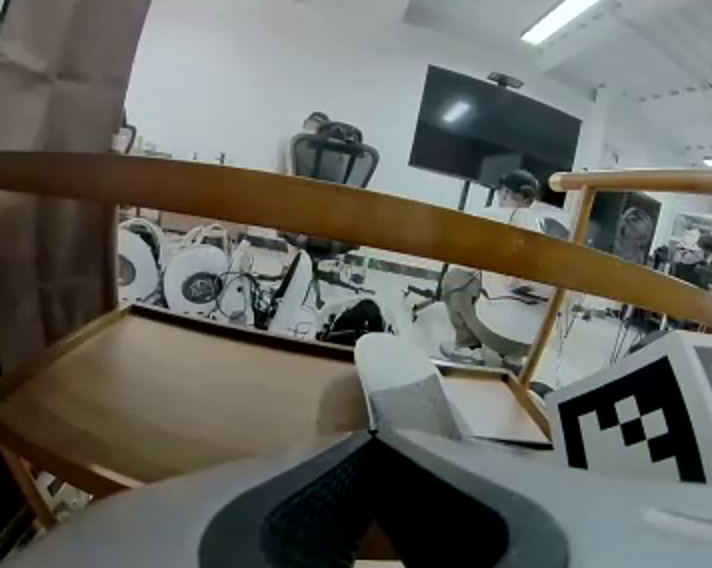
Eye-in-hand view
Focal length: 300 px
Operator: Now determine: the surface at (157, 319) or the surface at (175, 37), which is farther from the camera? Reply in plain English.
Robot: I think the surface at (175, 37).
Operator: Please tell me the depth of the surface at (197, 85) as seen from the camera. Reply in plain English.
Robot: The surface at (197, 85) sits about 263.9 cm away.
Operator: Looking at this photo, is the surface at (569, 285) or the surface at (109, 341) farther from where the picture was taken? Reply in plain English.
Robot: My answer is the surface at (109, 341).
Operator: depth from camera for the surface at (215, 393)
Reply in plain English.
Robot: Around 31.4 cm.
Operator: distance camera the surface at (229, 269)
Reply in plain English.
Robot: It's about 125.1 cm away.
